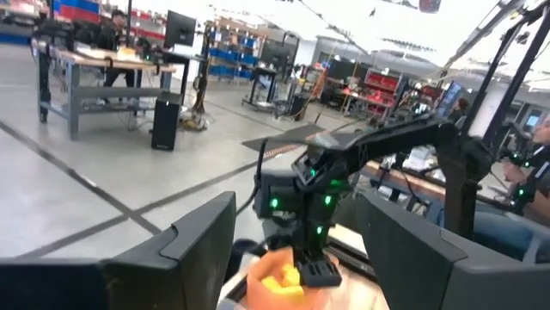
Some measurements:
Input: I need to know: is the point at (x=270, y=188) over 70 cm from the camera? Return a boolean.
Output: false
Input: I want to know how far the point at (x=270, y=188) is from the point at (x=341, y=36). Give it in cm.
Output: 543 cm
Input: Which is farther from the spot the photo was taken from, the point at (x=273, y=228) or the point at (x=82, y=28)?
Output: the point at (x=82, y=28)
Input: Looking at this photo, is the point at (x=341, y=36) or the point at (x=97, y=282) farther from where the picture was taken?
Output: the point at (x=341, y=36)
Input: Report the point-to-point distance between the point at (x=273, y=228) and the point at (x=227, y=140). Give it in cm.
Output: 364 cm
